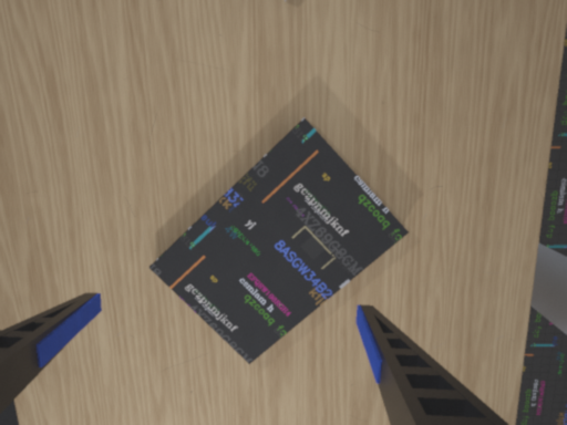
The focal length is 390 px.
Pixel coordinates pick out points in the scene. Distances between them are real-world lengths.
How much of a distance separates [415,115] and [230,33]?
180mm

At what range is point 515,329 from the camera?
0.390m

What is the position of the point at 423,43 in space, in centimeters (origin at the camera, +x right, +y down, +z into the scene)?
(12.1, -14.6, 33.7)

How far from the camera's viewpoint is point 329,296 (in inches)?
14.68

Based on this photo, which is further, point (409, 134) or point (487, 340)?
point (487, 340)

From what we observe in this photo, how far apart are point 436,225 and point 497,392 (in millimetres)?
195

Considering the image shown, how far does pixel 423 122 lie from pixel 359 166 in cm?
6.9

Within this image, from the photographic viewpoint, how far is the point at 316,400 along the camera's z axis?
420 mm

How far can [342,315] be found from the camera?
0.397 meters

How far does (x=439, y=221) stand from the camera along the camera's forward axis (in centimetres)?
37.0

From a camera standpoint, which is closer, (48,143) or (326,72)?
(326,72)

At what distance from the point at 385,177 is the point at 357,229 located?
0.185ft

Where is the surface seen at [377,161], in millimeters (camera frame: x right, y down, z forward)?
(87, -48, 361)

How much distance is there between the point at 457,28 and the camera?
333mm

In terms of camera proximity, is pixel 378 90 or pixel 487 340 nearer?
pixel 378 90

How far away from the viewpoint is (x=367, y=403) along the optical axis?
0.418 meters

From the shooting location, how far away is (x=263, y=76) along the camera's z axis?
1.149 ft
